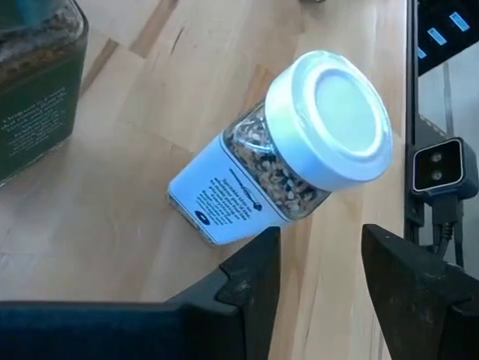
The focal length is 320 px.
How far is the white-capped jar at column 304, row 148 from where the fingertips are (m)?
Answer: 0.035 metres.
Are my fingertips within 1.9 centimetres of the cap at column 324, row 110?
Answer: No.
